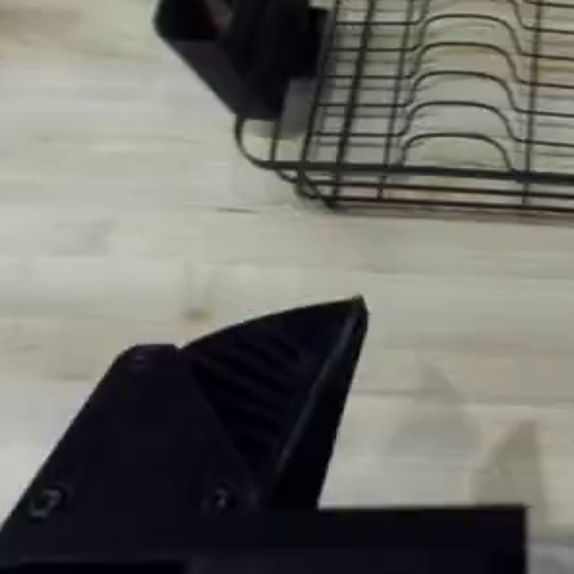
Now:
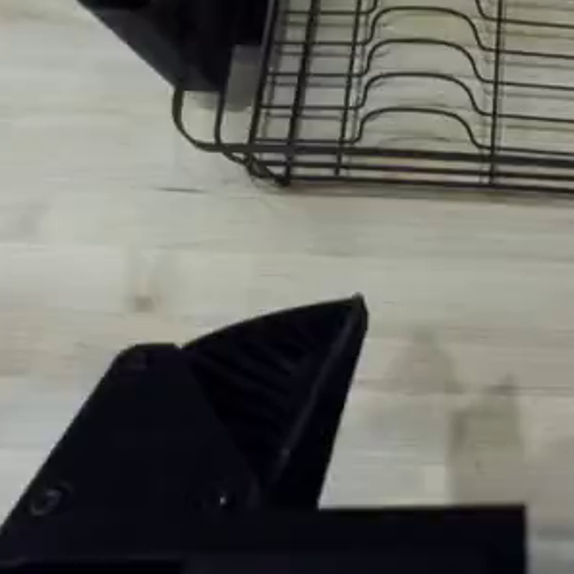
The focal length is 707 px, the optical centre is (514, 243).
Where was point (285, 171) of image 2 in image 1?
[332, 190]
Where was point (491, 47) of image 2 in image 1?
[527, 80]
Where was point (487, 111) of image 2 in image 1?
[522, 138]
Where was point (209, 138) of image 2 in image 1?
[265, 157]
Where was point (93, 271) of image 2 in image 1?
[154, 283]
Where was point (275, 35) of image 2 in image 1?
[327, 70]
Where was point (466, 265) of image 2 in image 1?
[500, 282]
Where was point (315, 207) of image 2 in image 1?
[360, 227]
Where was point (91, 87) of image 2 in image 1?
[159, 117]
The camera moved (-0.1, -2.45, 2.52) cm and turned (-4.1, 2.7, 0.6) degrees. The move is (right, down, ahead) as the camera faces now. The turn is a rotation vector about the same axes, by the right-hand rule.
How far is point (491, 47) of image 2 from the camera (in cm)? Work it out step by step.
Match in image 1: (527, 80)
Lens distortion: small
Without the rotation = (527, 80) rotated by (4.1, -2.7, -0.6) degrees = (492, 26)
Disparity in y = 26 - 47 = -21 px
Pixels from centre = 26 - 243 = -217 px
Depth = (focal length × move down - pixels from centre × move ahead) / disparity = (707 × (-2.45) - (-217) × 2.52) / (-21) = (-1732.15 - (-546.84)) / (-21) = -1185.31 / (-21) = 56.4 cm
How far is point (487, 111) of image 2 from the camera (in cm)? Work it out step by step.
Match in image 1: (522, 138)
Lens distortion: small
Without the rotation = (522, 138) rotated by (4.1, -2.7, -0.6) degrees = (487, 86)
Disparity in y = 86 - 111 = -25 px
Pixels from centre = 86 - 243 = -157 px
Depth = (focal length × move down - pixels from centre × move ahead) / disparity = (707 × (-2.45) - (-157) × 2.52) / (-25) = (-1732.15 - (-395.64)) / (-25) = -1336.51 / (-25) = 53.5 cm
